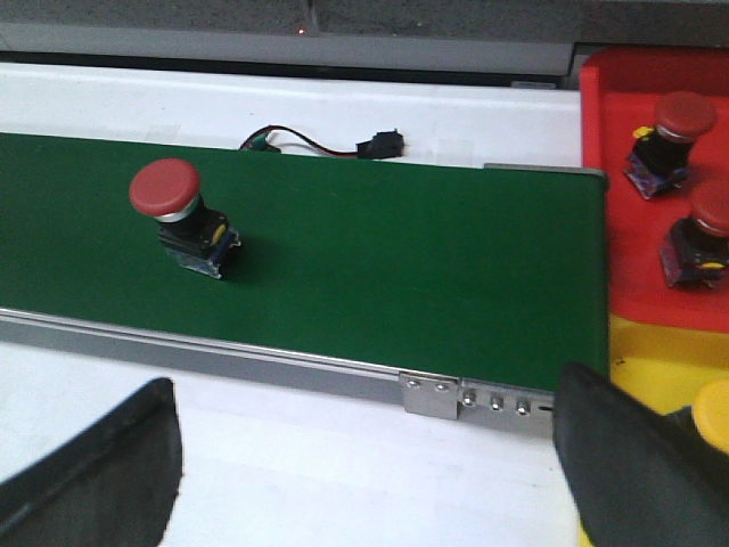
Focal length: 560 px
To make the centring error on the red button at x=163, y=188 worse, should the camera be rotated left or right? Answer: Right
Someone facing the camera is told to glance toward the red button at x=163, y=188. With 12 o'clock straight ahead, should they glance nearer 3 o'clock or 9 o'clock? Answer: 3 o'clock
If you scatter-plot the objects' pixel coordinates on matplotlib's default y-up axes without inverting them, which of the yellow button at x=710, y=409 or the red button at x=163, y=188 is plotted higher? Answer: The yellow button
